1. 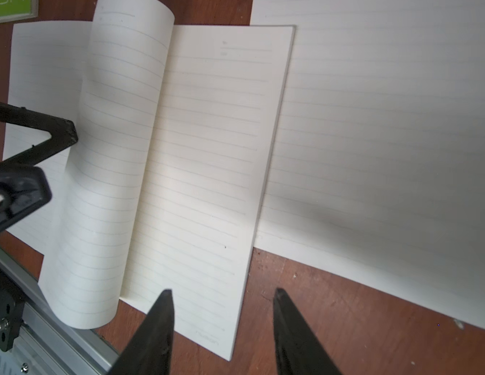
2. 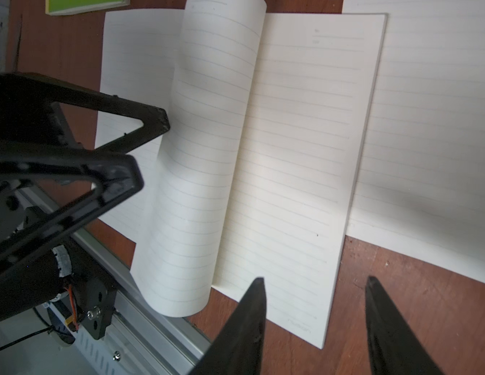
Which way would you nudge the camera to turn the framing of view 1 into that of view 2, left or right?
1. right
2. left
2

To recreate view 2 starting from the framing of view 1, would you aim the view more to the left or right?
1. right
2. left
2

